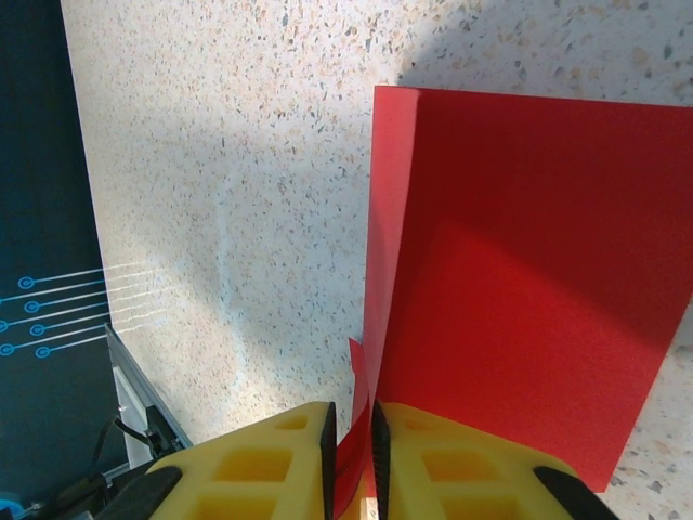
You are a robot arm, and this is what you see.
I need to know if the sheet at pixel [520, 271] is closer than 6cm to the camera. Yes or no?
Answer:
No.
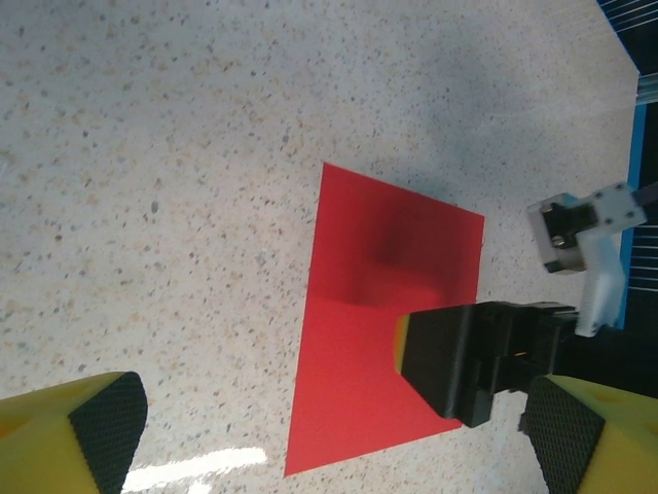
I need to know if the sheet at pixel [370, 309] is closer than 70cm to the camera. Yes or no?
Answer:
Yes.
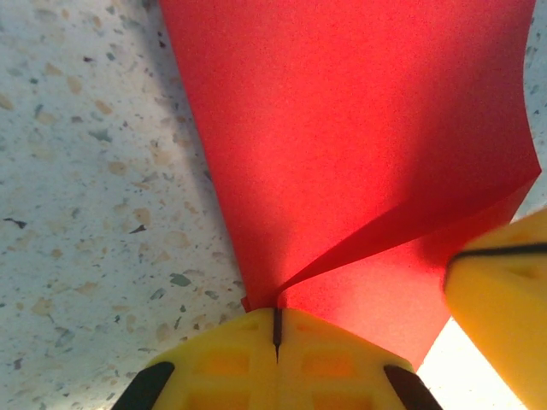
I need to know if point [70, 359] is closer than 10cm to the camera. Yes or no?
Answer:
Yes.
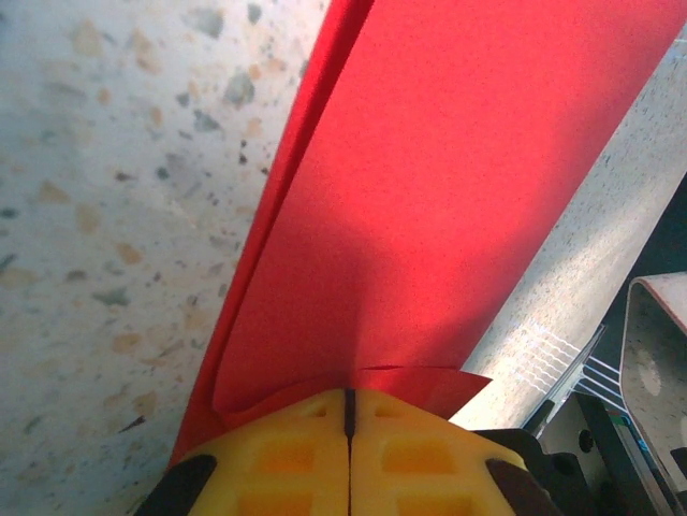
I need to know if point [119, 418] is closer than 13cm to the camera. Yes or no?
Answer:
Yes.
